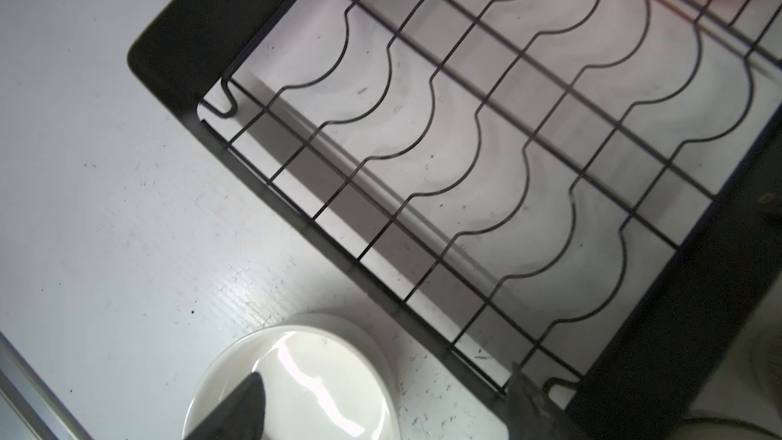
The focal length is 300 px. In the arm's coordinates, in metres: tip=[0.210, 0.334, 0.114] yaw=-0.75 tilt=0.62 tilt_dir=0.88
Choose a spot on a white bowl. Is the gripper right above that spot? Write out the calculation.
White bowl: at (331, 434)
Where the gripper would land: (391, 324)
Gap right in the picture ≈ -0.038 m
Gap up in the picture ≈ -0.062 m
Picture right, in the arm's axes = (cos(yaw), sin(yaw)) = (cos(-0.75), sin(-0.75)) = (0.732, -0.682)
Picture up, in the arm's axes = (-sin(yaw), cos(yaw)) = (0.682, 0.732)
Move = gap right · picture right + gap up · picture up = -0.038 · (0.732, -0.682) + (-0.062) · (0.682, 0.732) = (-0.070, -0.019) m
Target = tip + move = (0.210, 0.334) + (-0.070, -0.019) = (0.140, 0.315) m
Distance to move = √((-0.070)² + (-0.019)²) = 0.073 m
Lined up (within 0.02 m)? 0.073 ≥ 0.02, so no
